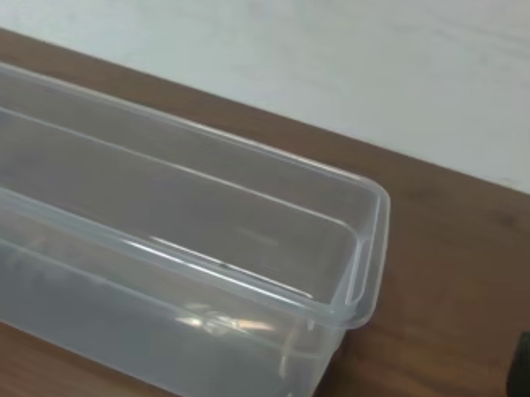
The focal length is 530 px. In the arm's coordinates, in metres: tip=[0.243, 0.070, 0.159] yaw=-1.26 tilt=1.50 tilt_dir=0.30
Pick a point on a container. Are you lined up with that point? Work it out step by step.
Container: pixel (20, 240)
Where the gripper would land if lowered vertically: below the image
Offset right in the image ≈ -0.103 m
Offset up in the image ≈ 0.148 m
Image right, in the arm's axes = (cos(yaw), sin(yaw)) = (cos(-1.26), sin(-1.26)) = (0.306, -0.952)
Image up, in the arm's axes = (-sin(yaw), cos(yaw)) = (0.952, 0.306)
Move = offset right × image right + offset up × image up = -0.103 × (0.306, -0.952) + 0.148 × (0.952, 0.306) = (0.109, 0.143) m
Target = tip + move = (0.243, 0.070) + (0.109, 0.143) = (0.352, 0.213) m
Length of the move = √(0.109² + 0.143²) = 0.180 m
Lined up (within 0.02 m)? 0.180 ≥ 0.02, so no
